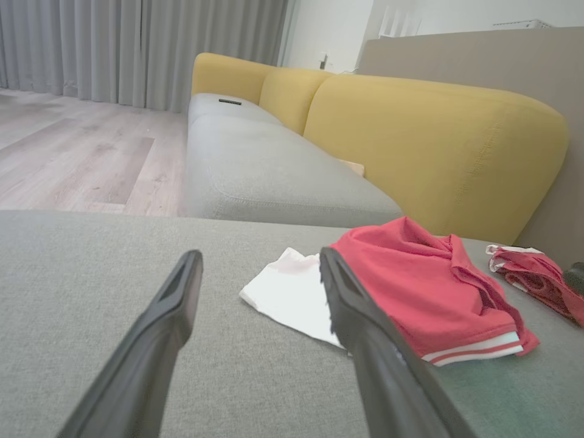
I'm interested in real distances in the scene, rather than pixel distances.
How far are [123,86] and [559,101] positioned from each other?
363.2 cm

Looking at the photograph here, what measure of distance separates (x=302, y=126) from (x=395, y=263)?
1.576 m

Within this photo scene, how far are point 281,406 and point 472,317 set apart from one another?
6.66 inches

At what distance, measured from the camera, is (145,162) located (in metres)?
1.691

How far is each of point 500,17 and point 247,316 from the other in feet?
5.655

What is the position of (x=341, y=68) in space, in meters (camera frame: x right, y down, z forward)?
(0.326, -1.002, 2.056)

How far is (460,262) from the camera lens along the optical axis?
313 millimetres

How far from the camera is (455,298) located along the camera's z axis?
0.283 meters

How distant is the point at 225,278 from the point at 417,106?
34.55 inches

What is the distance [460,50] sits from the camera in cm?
120.9

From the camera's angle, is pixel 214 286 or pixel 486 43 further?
pixel 486 43

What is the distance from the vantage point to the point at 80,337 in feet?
0.702

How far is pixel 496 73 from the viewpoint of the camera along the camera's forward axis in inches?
41.77

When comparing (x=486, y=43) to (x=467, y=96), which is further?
(x=486, y=43)

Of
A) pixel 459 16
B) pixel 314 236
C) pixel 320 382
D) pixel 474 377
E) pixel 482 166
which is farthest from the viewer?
pixel 459 16

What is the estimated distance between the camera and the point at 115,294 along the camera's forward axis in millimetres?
262

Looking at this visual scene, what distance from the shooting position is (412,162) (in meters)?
0.928

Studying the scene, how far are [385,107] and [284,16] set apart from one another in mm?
2981

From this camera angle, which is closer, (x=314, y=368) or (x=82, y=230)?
(x=314, y=368)

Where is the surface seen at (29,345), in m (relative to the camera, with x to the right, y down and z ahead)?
(-0.199, 0.096, 0.197)

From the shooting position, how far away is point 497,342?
24.5cm

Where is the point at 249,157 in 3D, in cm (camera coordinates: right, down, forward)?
(-12.3, -17.7, 86.4)

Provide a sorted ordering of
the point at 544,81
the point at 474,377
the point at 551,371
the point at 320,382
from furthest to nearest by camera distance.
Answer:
the point at 544,81
the point at 551,371
the point at 474,377
the point at 320,382
